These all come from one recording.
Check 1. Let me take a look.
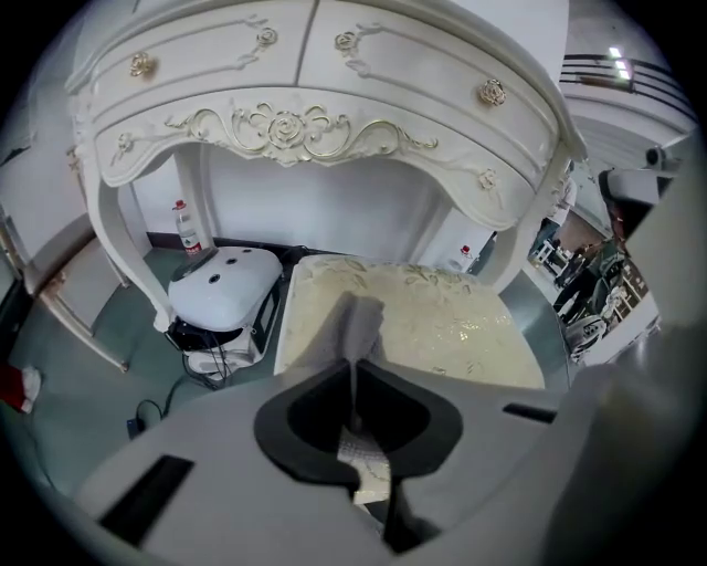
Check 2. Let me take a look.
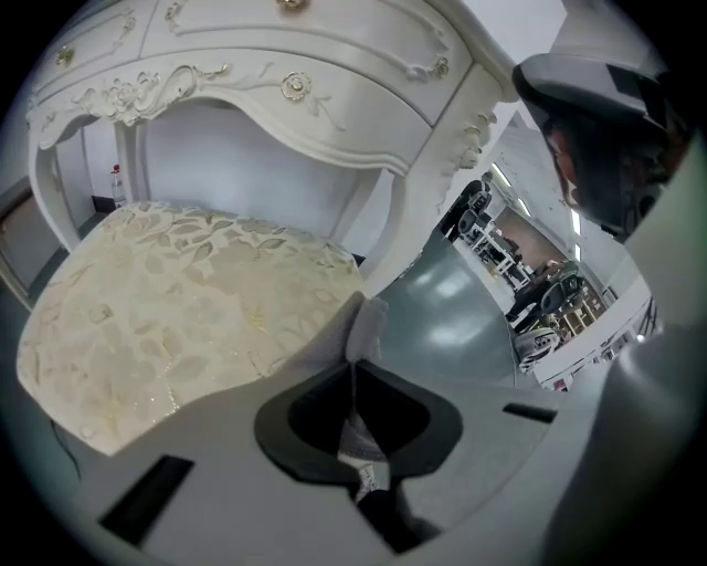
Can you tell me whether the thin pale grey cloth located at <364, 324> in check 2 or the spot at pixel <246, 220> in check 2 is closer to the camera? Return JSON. {"result": "thin pale grey cloth located at <364, 324> in check 2"}
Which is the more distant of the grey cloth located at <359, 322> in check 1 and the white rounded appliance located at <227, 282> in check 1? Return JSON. {"result": "white rounded appliance"}
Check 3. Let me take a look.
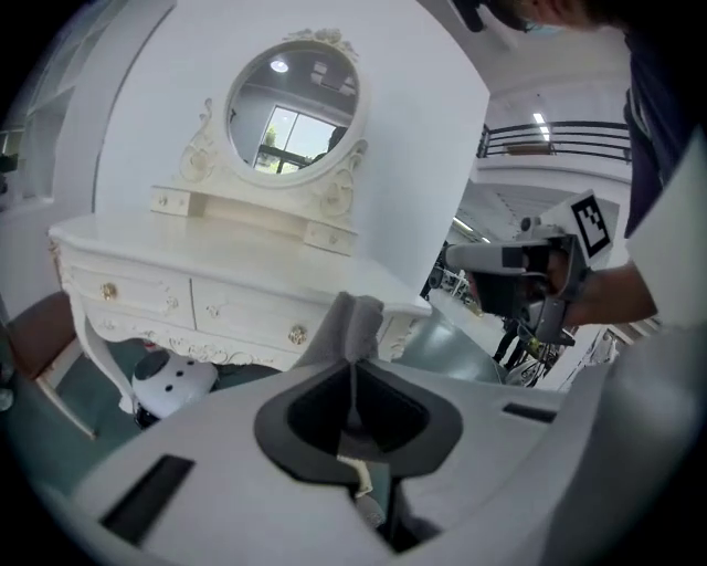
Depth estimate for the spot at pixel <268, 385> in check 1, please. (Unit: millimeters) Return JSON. {"result_mm": 70}
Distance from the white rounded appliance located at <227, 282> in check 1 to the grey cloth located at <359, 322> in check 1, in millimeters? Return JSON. {"result_mm": 380}
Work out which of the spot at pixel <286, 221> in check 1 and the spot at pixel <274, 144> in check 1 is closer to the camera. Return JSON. {"result": "spot at pixel <274, 144> in check 1"}
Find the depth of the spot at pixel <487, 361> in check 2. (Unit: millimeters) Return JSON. {"result_mm": 963}
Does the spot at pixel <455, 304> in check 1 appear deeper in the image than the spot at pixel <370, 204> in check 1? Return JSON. {"result": false}
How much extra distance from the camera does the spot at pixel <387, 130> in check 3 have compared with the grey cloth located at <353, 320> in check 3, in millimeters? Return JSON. {"result_mm": 418}
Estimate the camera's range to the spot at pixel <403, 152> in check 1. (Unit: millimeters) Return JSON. {"result_mm": 159}
